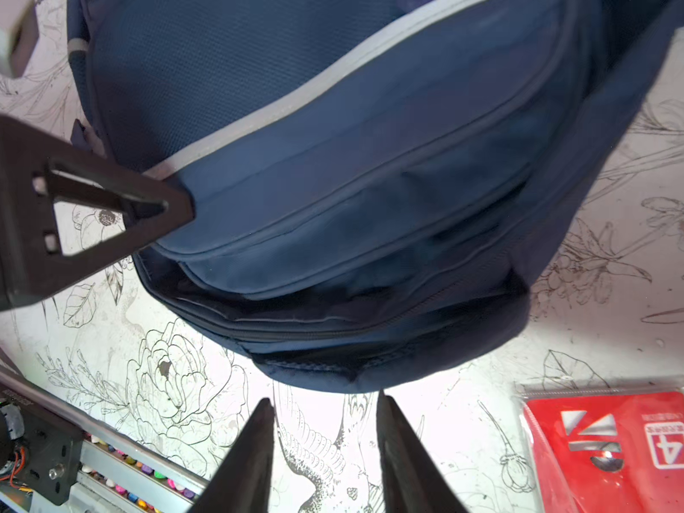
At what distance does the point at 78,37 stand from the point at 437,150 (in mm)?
231

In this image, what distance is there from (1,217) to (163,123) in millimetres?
86

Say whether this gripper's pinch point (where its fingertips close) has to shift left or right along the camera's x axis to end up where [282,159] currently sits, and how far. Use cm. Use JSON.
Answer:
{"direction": "left", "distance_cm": 2.4}

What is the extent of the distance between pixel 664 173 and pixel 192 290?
0.282 meters

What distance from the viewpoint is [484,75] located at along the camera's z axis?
0.121 meters

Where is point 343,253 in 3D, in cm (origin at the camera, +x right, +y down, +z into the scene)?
(0.0, -0.2, 14.2)

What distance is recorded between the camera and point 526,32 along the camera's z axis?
0.385ft

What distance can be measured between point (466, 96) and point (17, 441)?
0.482 m

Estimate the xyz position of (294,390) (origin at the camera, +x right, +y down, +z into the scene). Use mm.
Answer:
(-38, 98, 226)

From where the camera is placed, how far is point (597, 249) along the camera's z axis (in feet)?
0.600

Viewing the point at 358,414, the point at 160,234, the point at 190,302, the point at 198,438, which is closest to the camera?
the point at 160,234

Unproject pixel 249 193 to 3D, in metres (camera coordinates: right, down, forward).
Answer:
(-0.048, -0.030, 0.145)

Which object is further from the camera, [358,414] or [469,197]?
[358,414]

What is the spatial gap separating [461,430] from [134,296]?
29.7 centimetres

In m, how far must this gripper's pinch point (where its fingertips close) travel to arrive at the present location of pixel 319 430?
0.146

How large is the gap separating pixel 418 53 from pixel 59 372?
1.378 ft

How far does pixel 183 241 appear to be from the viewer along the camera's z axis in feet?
0.506

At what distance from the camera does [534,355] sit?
190mm

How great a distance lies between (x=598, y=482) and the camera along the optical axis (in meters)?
0.178

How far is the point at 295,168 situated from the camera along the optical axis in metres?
0.139

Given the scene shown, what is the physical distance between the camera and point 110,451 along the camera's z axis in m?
0.274

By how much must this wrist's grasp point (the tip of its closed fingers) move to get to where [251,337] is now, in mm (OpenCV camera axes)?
(-44, -9, 57)

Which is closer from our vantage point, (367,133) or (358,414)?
(367,133)

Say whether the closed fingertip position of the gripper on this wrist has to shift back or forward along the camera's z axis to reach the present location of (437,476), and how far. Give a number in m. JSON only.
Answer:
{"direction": "back", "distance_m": 0.029}

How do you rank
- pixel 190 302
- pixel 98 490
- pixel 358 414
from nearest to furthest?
pixel 190 302, pixel 358 414, pixel 98 490

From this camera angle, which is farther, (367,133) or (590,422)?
(590,422)

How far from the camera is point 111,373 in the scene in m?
0.272
